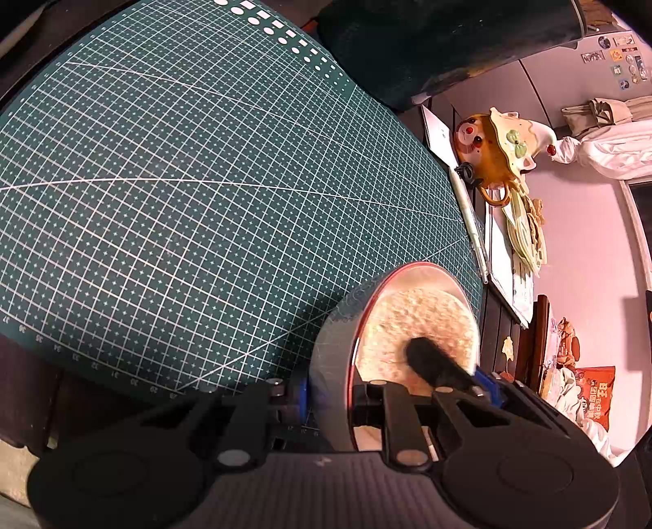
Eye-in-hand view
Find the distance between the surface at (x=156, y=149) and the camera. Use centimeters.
11.8 cm or so.
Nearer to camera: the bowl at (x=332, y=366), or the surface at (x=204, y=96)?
The bowl at (x=332, y=366), by the look of it.
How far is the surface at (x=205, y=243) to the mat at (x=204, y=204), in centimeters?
About 2.0 cm, straight-line.
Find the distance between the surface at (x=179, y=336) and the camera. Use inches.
4.9 in from the camera.
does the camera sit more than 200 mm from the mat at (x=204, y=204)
no
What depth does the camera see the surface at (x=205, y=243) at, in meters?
Somewhere near 0.134 m.
